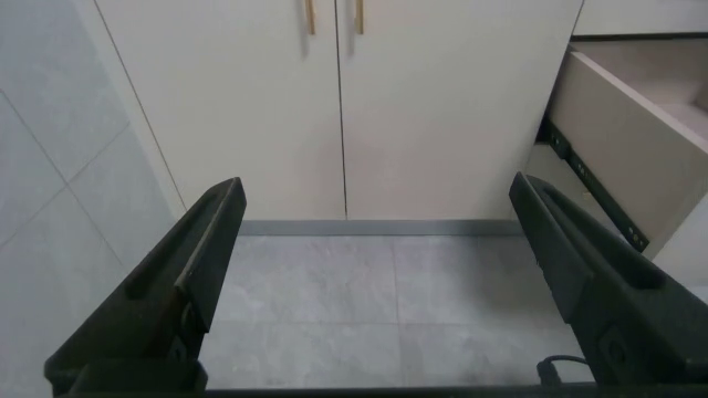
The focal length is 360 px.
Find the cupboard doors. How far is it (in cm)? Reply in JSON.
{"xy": [343, 88], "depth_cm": 68.8}
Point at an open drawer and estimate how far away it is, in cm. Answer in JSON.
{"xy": [631, 122], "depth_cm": 50.4}
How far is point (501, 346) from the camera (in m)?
0.77
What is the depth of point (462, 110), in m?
0.71
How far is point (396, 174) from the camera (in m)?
0.82
